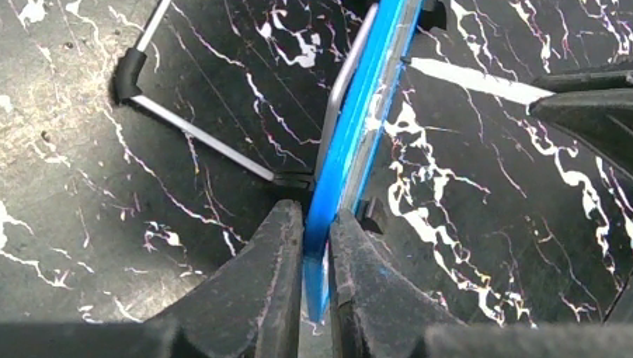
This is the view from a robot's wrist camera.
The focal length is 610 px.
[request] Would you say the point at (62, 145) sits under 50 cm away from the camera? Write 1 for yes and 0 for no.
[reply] 1
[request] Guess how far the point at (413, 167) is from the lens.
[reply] 40.1 cm
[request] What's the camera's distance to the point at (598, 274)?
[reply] 49.4 cm
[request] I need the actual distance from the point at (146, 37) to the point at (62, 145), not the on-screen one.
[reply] 7.0 cm
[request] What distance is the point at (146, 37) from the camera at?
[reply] 31.3 cm
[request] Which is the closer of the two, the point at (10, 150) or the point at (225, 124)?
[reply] the point at (10, 150)
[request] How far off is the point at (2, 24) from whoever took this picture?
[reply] 28.0 cm
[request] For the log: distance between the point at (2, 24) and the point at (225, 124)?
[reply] 11.9 cm
